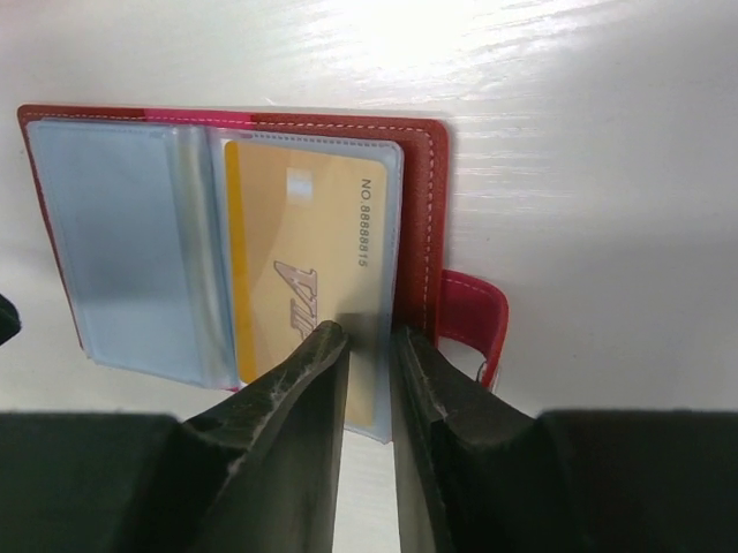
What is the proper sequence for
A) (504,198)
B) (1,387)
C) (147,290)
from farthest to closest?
1. (1,387)
2. (147,290)
3. (504,198)

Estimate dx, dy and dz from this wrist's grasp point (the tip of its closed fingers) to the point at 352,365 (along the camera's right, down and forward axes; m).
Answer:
(-0.005, 0.010, 0.007)

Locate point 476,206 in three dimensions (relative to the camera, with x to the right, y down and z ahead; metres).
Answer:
(0.030, -0.019, 0.136)

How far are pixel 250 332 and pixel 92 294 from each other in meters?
0.070

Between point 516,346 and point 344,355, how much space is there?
52 millimetres

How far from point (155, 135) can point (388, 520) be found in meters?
0.162

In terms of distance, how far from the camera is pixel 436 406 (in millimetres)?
83

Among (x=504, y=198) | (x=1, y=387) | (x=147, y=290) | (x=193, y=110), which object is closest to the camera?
(x=504, y=198)

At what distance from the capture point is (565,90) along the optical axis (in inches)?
4.62

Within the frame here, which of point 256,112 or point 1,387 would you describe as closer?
point 256,112

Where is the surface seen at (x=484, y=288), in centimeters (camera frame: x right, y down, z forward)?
(3.3, 0.3, 14.1)

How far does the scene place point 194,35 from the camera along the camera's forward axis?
15.0cm

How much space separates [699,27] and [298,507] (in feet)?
0.398

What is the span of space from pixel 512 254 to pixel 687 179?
0.045 meters

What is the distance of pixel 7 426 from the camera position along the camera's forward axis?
0.034 metres

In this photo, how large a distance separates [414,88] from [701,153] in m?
0.070

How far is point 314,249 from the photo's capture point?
0.485 ft

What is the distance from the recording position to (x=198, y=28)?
0.148 meters

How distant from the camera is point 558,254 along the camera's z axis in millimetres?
132

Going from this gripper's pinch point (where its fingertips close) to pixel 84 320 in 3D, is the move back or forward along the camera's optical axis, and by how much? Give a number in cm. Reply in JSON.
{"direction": "forward", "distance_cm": 5.0}

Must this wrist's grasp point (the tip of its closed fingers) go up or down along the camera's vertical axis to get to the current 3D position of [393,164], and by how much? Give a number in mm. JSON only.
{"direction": "up", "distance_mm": 47}

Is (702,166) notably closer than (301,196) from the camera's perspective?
Yes

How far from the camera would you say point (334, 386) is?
4.26 inches

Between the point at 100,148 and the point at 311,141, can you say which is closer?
the point at 311,141

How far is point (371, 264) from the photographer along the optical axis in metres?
0.141

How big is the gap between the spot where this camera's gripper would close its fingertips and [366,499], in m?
0.083

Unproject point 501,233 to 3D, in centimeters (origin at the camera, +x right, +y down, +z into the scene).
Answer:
(3.6, -1.2, 13.5)
